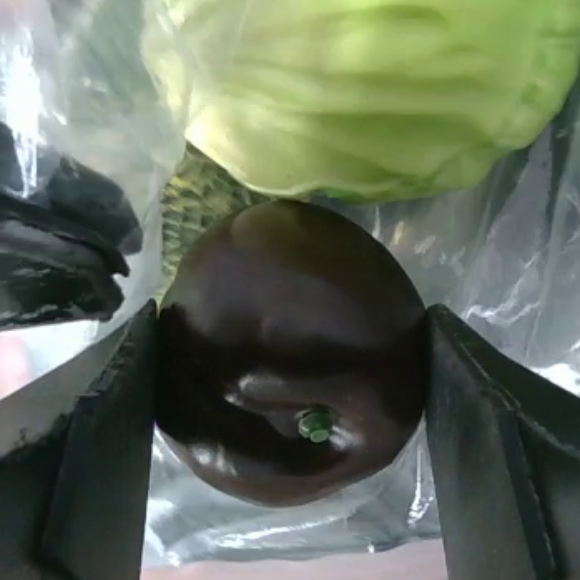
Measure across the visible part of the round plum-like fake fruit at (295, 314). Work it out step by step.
Actual span ≈ 6.1 cm
Opposite edges: (284, 506), (303, 203)
Span in the image = √((303 - 284)² + (506 - 203)²) = 304 px
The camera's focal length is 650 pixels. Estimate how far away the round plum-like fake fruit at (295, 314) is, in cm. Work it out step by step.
Depth = focal length × actual span / span in the image = 650 × 6.1 / 304 = 13.0 cm
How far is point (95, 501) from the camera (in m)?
0.082
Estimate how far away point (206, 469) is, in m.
0.124
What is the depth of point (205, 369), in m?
0.123
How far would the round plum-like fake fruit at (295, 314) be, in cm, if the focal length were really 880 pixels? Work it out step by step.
Depth = focal length × actual span / span in the image = 880 × 6.1 / 304 = 17.7 cm
